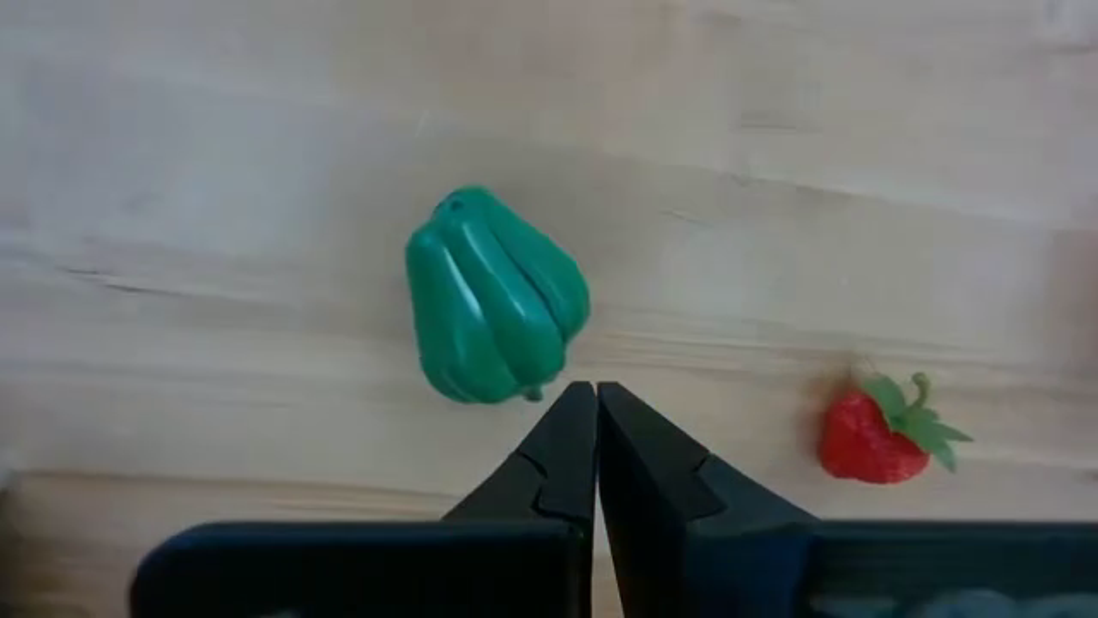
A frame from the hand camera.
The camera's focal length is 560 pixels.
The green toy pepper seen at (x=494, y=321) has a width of 48 millimetres.
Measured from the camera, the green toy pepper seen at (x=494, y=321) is 132 millimetres away.
